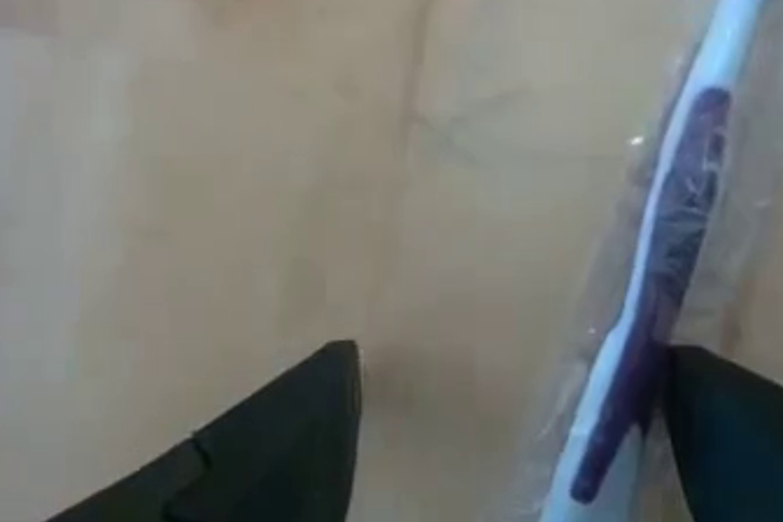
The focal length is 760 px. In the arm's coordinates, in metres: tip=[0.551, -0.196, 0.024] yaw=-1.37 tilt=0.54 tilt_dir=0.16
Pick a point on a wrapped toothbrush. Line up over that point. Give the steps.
Wrapped toothbrush: at (672, 238)
Where the gripper would land: (514, 376)
Gap right in the picture ≈ 0.021 m
Gap up in the picture ≈ 0.017 m
Picture right, in the arm's axes = (cos(yaw), sin(yaw)) = (cos(-1.37), sin(-1.37)) = (0.199, -0.980)
Picture up, in the arm's axes = (-sin(yaw), cos(yaw)) = (0.980, 0.199)
Move = gap right · picture right + gap up · picture up = 0.021 · (0.199, -0.980) + 0.017 · (0.980, 0.199) = (0.021, -0.017) m
Goal = tip + move = (0.551, -0.196) + (0.021, -0.017) = (0.572, -0.213) m
Length of the move = √(0.021² + (-0.017)²) = 0.027 m
Lined up to begin with (within 0.02 m)? 0.027 ≥ 0.02, so no
